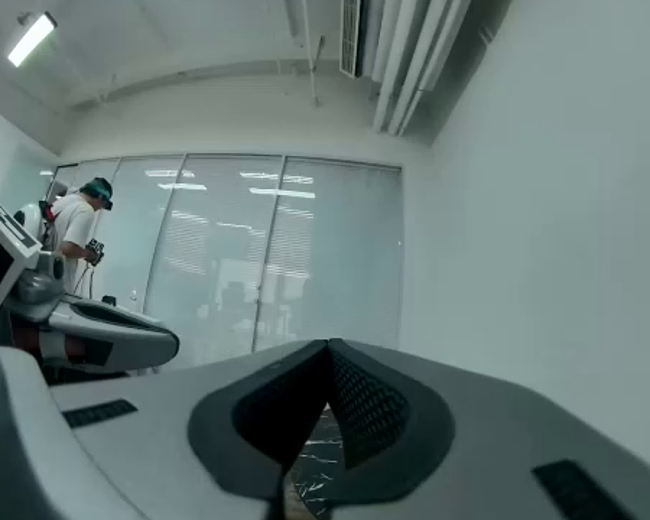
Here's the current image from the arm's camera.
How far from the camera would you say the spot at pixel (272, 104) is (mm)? About 2044 mm.
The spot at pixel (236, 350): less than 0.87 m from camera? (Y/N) N.
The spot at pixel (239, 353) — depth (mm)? About 1687 mm.
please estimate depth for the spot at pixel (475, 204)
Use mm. About 1129 mm.
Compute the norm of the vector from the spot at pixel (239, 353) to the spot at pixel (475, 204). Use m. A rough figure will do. About 2.03 m.
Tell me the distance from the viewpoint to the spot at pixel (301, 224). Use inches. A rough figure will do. About 73 in.
